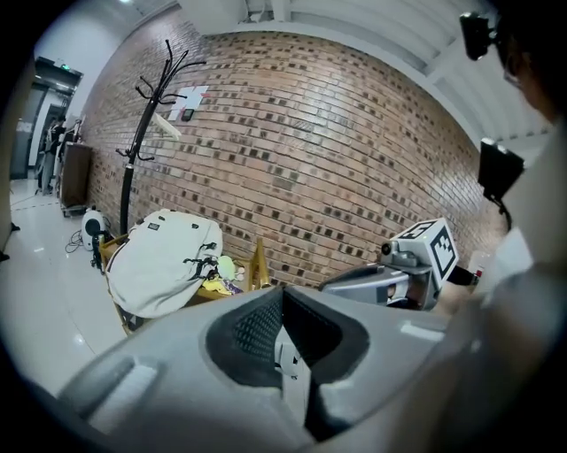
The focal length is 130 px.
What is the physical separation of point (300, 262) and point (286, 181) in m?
0.484

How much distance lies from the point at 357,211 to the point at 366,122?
56.7 centimetres

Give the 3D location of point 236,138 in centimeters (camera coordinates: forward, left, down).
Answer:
(69.0, 27.8, -50.5)

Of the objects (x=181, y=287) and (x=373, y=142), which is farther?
(x=373, y=142)

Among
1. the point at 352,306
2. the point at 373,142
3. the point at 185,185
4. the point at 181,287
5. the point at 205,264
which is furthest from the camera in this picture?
the point at 185,185

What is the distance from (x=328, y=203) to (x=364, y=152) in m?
0.389

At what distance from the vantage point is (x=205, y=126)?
2.239 ft

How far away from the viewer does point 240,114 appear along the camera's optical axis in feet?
2.175

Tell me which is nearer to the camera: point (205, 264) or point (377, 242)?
point (205, 264)

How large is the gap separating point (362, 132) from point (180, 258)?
3.624ft

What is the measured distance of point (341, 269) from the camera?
786mm

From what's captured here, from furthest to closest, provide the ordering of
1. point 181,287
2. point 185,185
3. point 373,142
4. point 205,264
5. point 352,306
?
point 185,185 → point 373,142 → point 205,264 → point 181,287 → point 352,306

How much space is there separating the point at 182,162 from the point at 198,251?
0.685 meters

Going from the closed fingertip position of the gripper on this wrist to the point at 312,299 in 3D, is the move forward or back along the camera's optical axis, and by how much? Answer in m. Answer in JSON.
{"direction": "back", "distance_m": 0.031}

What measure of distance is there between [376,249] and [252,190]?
2.821ft

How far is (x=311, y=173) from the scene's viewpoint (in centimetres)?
70.5

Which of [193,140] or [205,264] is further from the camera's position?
[193,140]

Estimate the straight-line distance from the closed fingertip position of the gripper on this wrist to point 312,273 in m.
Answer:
0.760

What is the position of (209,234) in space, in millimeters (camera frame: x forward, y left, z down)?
(548, 326, 48)

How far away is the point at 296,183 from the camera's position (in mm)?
718

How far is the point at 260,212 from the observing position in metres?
0.756

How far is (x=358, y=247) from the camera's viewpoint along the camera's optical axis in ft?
2.482

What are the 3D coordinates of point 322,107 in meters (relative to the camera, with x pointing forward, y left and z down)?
(0.632, -0.234, -0.695)

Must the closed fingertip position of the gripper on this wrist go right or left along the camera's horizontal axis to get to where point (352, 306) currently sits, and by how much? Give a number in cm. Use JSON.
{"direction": "right", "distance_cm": 3.0}

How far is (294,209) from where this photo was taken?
2.434 ft

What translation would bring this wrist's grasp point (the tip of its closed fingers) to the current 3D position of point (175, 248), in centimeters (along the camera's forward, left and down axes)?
(29.0, 39.3, 3.6)

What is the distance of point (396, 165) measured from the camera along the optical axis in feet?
2.157
